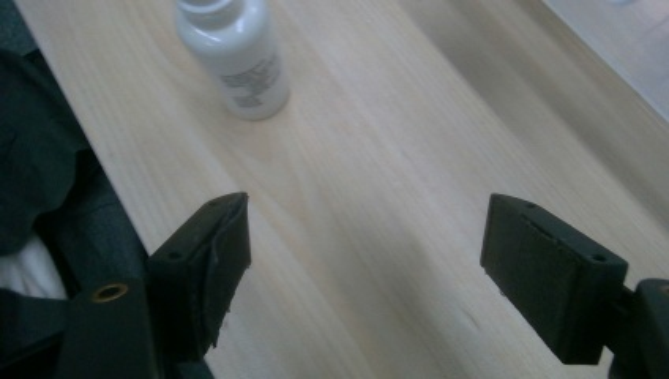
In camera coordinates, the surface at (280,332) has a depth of 5.3 inches.
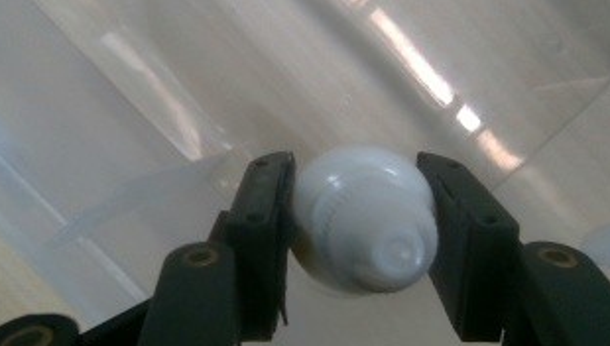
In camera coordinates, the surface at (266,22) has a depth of 7.1 inches.
